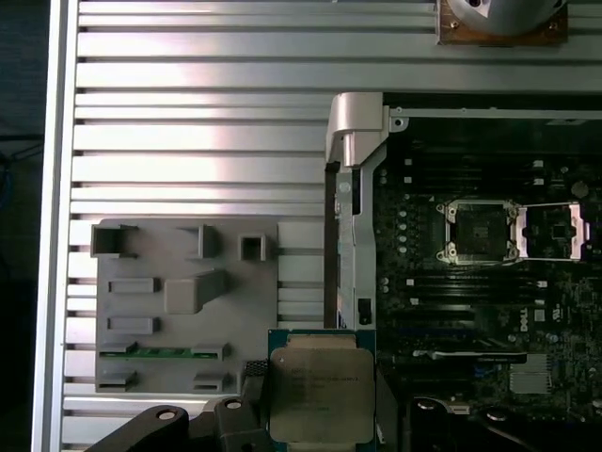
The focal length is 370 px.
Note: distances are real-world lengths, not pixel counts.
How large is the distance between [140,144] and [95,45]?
5.63 inches

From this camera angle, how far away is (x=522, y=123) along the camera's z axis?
305 millimetres

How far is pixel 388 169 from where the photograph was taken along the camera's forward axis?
0.431m

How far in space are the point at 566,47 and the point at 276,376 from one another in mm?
543

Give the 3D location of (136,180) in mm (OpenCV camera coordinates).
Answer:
(-201, -61, 460)

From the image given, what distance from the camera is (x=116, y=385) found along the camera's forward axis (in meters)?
0.420

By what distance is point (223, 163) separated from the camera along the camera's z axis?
459mm

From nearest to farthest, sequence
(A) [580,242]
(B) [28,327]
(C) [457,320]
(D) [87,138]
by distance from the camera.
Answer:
1. (A) [580,242]
2. (C) [457,320]
3. (D) [87,138]
4. (B) [28,327]

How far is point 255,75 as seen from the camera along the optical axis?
1.523ft

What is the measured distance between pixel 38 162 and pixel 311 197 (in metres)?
1.300

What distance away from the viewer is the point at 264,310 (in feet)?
1.460

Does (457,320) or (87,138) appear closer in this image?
(457,320)

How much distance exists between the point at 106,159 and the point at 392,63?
1.233ft

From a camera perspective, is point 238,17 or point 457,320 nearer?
point 457,320

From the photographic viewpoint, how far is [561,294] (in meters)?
0.425

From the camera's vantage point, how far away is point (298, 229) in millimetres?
454

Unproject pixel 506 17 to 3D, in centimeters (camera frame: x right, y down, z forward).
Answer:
(23.7, -24.2, 42.1)

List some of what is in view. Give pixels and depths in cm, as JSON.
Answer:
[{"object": "cpu", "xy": [320, 390], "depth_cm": 15.1}]
